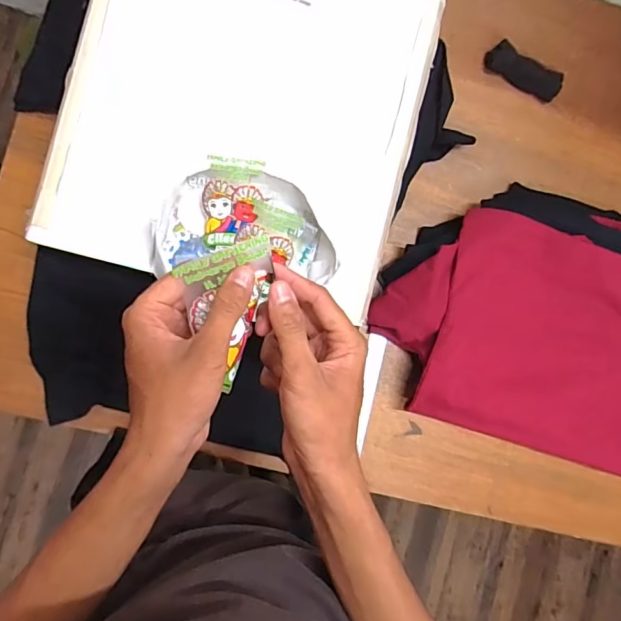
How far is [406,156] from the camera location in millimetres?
617

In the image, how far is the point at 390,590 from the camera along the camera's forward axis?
0.327 m

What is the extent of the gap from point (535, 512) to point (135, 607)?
0.718 m

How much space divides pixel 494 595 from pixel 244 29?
5.818 feet

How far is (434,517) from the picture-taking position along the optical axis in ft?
5.088

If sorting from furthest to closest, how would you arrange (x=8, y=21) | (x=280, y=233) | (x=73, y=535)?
(x=8, y=21), (x=280, y=233), (x=73, y=535)

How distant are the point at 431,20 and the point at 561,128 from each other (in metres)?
0.340

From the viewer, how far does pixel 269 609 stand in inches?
12.25

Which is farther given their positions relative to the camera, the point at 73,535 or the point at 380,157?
the point at 380,157

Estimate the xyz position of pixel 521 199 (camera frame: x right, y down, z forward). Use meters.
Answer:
(0.345, -0.182, 0.805)

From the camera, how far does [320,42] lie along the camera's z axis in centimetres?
59.8

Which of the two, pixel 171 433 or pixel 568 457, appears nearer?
pixel 171 433

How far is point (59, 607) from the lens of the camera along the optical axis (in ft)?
0.973

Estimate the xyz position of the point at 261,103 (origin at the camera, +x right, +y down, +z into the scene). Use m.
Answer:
(-0.059, -0.252, 0.598)

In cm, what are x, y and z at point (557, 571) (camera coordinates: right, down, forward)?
(81.4, 86.1, 162.0)

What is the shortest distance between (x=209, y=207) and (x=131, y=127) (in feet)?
0.481

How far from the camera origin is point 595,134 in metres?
0.828

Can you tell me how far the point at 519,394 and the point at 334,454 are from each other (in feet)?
1.788

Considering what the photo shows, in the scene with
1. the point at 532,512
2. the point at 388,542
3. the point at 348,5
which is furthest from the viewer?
the point at 532,512

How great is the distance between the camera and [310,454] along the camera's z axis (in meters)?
0.312

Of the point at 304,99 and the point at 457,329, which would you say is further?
the point at 457,329

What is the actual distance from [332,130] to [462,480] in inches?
22.28

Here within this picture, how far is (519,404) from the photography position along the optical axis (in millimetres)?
768
